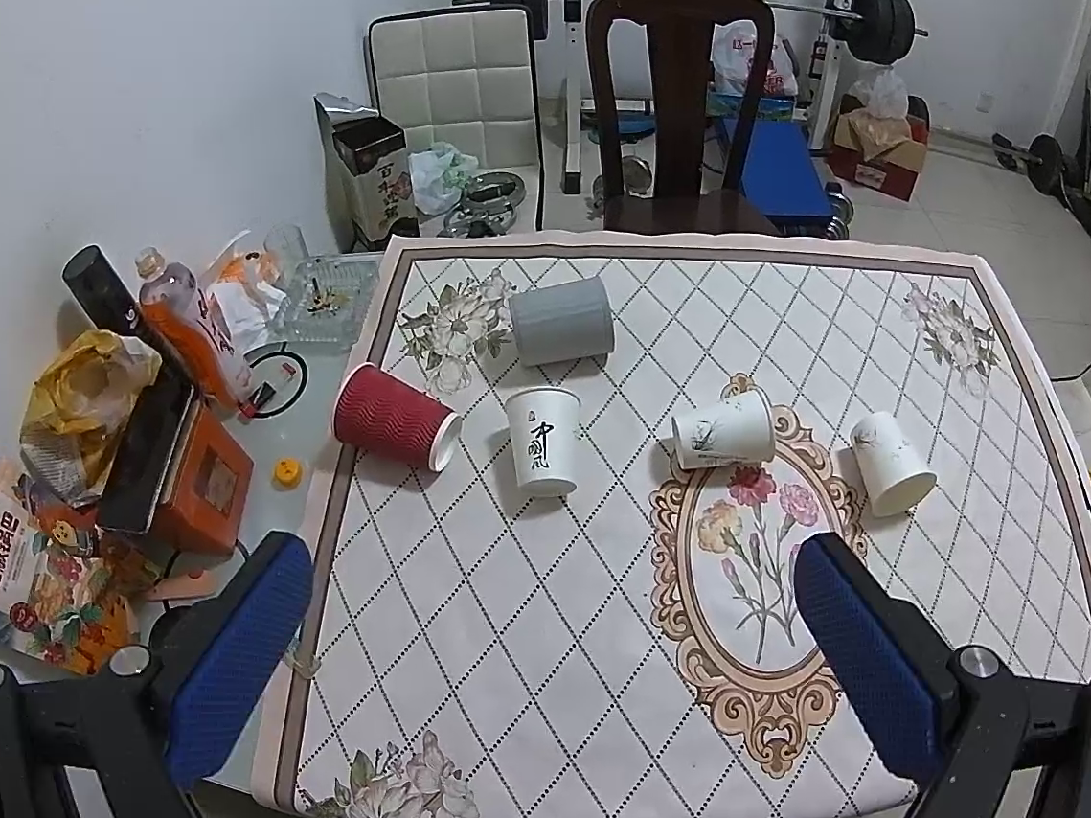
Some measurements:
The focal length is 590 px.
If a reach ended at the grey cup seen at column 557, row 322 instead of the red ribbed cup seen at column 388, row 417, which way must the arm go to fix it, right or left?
left

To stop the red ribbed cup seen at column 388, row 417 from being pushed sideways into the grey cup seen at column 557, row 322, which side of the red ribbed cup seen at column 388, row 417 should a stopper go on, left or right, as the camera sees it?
right

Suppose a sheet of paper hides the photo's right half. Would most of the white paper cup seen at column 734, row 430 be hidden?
yes

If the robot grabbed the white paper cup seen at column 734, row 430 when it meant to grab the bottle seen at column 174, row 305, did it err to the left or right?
right

